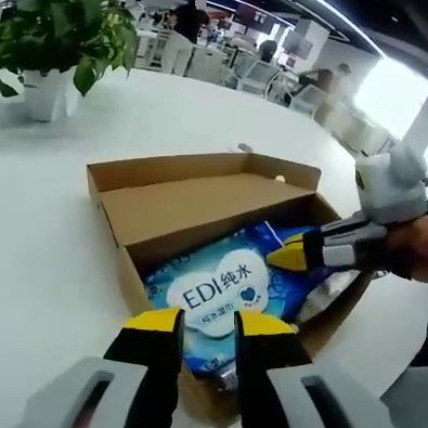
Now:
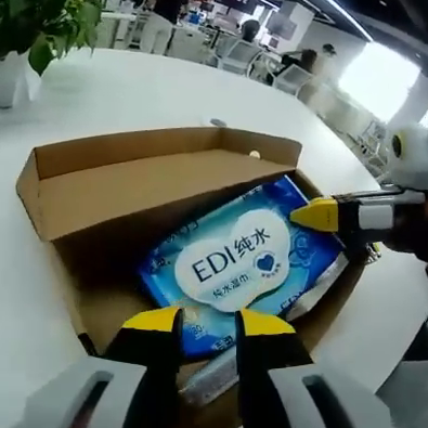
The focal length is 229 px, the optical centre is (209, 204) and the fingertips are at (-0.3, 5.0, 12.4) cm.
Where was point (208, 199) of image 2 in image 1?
[235, 224]
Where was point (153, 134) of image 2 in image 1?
[190, 158]
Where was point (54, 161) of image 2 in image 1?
[103, 178]
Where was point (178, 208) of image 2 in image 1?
[208, 231]
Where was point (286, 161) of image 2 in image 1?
[307, 186]
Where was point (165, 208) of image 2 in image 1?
[199, 229]
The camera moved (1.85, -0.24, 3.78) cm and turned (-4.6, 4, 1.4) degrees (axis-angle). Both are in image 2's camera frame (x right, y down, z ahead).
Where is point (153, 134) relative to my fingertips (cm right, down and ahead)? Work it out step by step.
Match in image 1: (190, 158)
Lens distortion: too large to triangulate
Estimated depth ≈ 29.4 cm
Right of the camera ≈ -7.7 cm
Down from the camera ≈ -9.5 cm
Offset = (right, down, depth) - fingertips = (-7.7, -9.5, 29.4) - (-0.3, 5.0, 12.4) = (-7.4, -14.5, 17.0) cm
Between the fingers? no
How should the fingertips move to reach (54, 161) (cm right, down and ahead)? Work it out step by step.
Match in image 1: (103, 178)
Lens distortion: too large to triangulate
Estimated depth ≈ 22.1 cm
Right of the camera ≈ -18.3 cm
Down from the camera ≈ -5.0 cm
Offset = (right, down, depth) - fingertips = (-18.3, -5.0, 22.1) - (-0.3, 5.0, 12.4) = (-18.0, -10.0, 9.7) cm
Between the fingers? no
